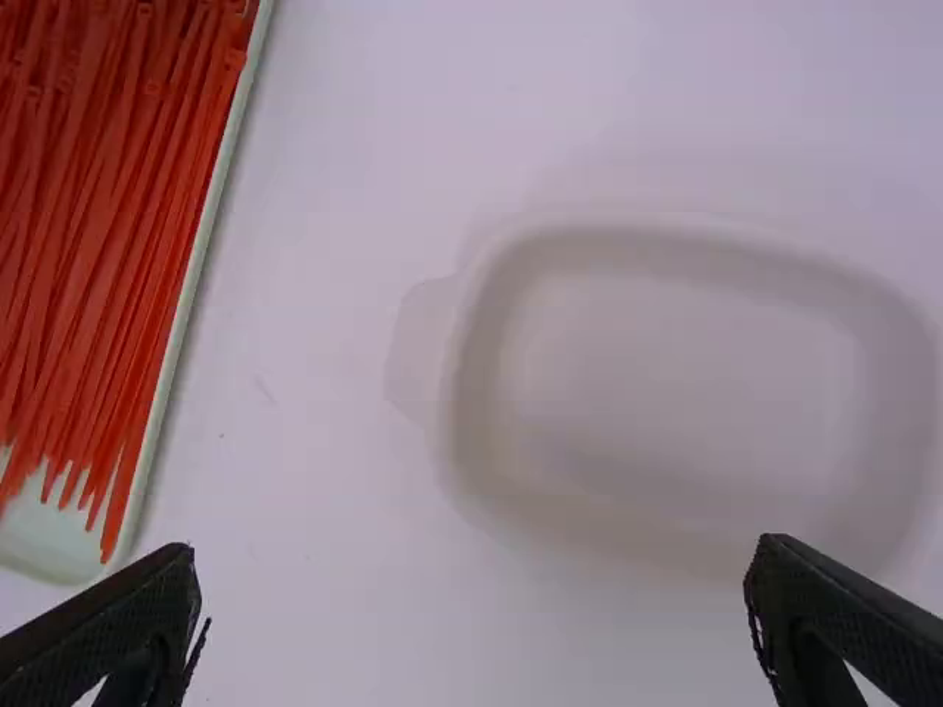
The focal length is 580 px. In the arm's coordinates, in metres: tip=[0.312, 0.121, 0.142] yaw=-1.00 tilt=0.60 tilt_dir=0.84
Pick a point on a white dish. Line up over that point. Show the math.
White dish: at (663, 392)
Going straight down, the gripper lands at: (547, 481)
Offset right in the picture: about 0.053 m
Offset up in the picture: about 0.041 m
Picture right, in the arm's axes = (cos(yaw), sin(yaw)) = (cos(-1.00), sin(-1.00)) = (0.540, -0.841)
Picture up, in the arm's axes = (-sin(yaw), cos(yaw)) = (0.841, 0.540)
Move = offset right * picture right + offset up * picture up = 0.053 * (0.540, -0.841) + 0.041 * (0.841, 0.540) = (0.063, -0.022) m
Goal = tip + move = (0.312, 0.121) + (0.063, -0.022) = (0.375, 0.099) m
Distance to move = sqrt(0.063^2 + (-0.022)^2) = 0.067 m
Lined up before moving (within 0.02 m)? 0.067 >= 0.02, so no
